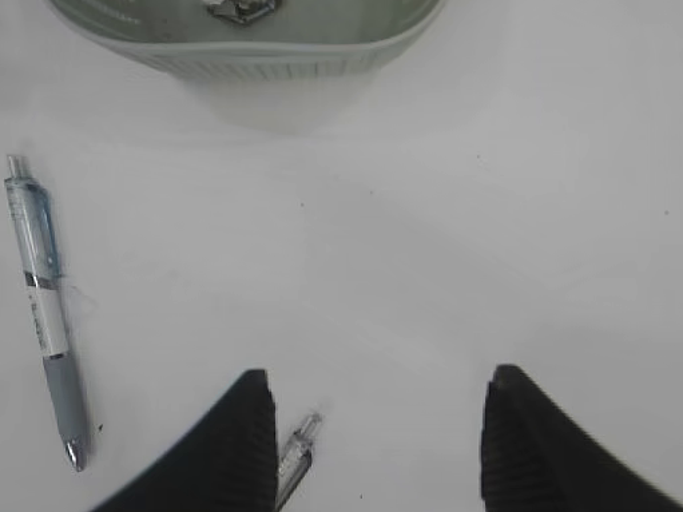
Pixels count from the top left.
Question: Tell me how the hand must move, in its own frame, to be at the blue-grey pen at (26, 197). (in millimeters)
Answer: Left by 158 millimeters, down by 31 millimeters, forward by 191 millimeters.

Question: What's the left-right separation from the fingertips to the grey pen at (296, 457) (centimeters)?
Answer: Left by 3.7 centimeters.

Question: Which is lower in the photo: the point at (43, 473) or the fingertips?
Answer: The point at (43, 473).

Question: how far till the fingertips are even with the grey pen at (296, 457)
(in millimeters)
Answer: About 146 millimeters.

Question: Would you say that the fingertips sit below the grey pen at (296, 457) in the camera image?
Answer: No.

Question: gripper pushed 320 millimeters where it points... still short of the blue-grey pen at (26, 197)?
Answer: No.

